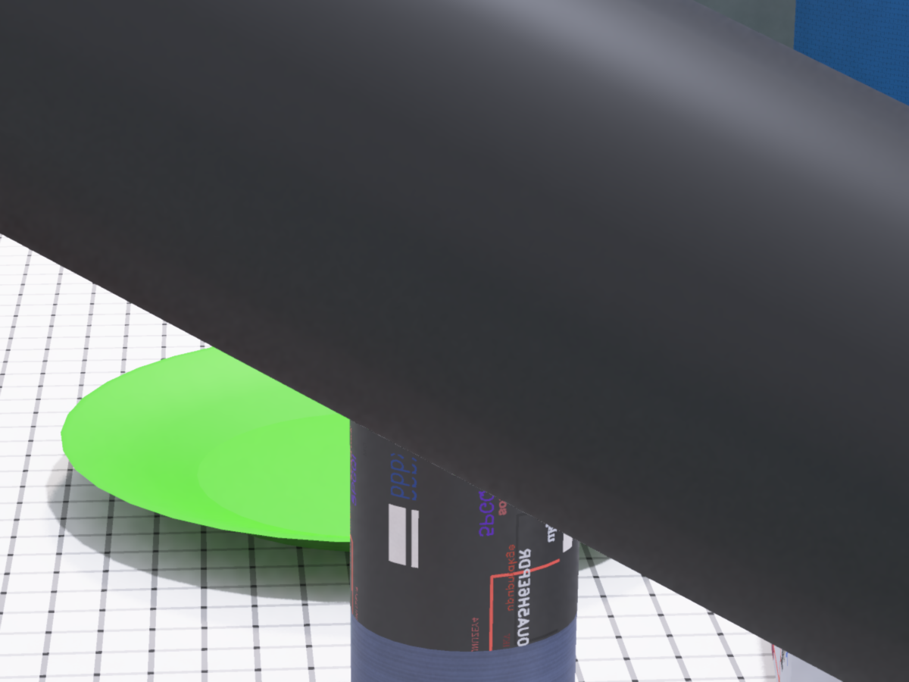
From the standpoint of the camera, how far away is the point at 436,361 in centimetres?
32.5

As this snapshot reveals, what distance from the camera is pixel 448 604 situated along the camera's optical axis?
0.66 metres

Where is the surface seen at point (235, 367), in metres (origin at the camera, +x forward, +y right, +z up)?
(0.952, -0.080, -0.010)

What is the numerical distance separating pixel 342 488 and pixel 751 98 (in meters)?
0.56

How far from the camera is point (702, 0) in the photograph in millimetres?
4143

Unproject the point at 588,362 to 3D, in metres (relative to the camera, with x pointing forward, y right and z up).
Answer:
(0.316, 0.016, -0.003)

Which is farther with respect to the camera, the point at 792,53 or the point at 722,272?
the point at 792,53

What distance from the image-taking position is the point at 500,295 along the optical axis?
1.042 ft

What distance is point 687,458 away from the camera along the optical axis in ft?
1.04

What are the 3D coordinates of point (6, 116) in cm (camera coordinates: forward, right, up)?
(33.3, -5.7, 2.9)

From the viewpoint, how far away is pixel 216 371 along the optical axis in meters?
0.95

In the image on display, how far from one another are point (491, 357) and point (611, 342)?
1.6 cm

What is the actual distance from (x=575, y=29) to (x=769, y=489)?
0.205 ft

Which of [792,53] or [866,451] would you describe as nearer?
[866,451]

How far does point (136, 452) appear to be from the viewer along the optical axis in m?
0.88

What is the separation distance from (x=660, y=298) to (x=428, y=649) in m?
0.36

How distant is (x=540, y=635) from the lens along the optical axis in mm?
665

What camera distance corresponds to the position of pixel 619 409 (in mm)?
317

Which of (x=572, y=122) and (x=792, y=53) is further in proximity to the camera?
(x=792, y=53)

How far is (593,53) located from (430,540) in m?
0.34

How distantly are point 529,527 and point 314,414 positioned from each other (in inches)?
11.57
